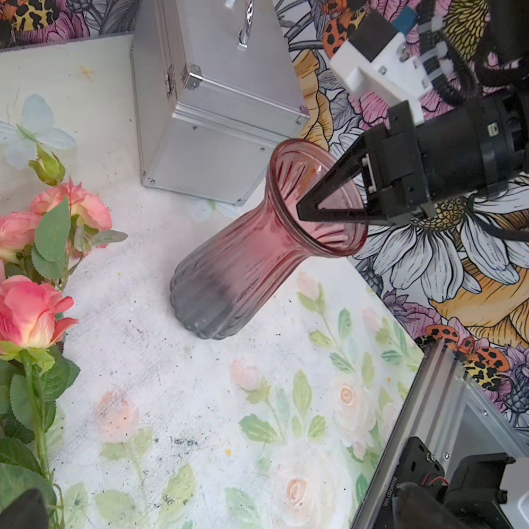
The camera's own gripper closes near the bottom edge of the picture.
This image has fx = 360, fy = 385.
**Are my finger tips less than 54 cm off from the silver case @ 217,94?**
Yes.

